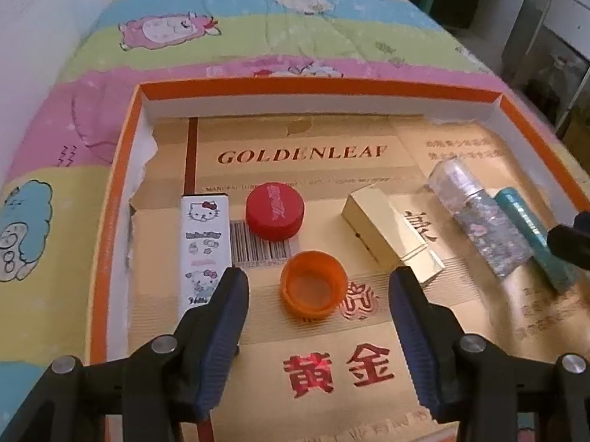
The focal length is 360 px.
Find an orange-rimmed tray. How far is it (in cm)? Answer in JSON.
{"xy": [111, 242], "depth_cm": 14.1}
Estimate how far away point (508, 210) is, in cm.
21.1
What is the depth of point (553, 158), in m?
0.235
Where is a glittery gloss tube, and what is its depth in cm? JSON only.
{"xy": [478, 222], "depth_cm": 19.1}
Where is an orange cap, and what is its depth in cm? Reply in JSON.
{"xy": [313, 285], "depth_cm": 16.0}
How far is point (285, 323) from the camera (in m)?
0.150
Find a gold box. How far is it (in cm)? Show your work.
Location: (391, 239)
Opposite edges: (371, 253), (408, 221)
Size in the image = √((408 - 371)² + (253 - 221)²) = 49 px
Actual size ≈ 2.5 cm
Depth = focal length · actual size / size in the image = 360 · 2.5 / 49 = 18.4 cm
